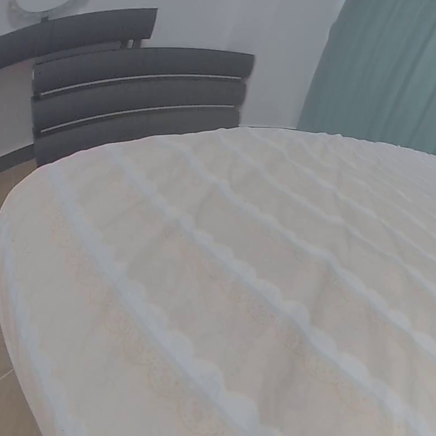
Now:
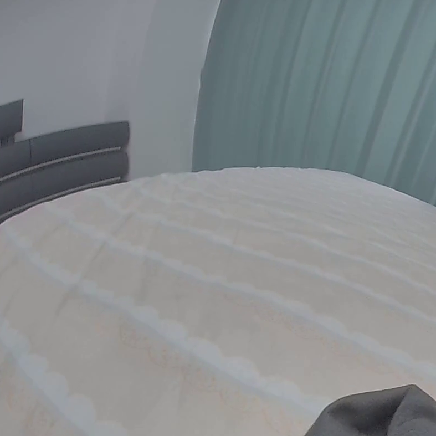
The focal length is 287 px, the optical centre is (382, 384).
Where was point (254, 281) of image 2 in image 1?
out of view
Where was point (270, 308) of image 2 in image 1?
out of view
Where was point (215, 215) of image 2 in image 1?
[404, 198]
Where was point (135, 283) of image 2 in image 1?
[391, 245]
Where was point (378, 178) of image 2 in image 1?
out of view
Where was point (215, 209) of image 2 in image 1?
[400, 191]
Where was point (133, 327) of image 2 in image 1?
[410, 279]
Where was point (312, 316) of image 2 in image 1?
out of view
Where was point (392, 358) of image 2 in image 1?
out of view
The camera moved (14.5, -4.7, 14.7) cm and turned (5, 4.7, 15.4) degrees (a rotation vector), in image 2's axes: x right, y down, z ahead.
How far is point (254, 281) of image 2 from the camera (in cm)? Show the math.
In image 1: out of view, so can't triangulate
Depth ≈ 23.1 cm
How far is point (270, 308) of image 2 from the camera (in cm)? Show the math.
In image 1: out of view, so can't triangulate
Depth ≈ 21.1 cm
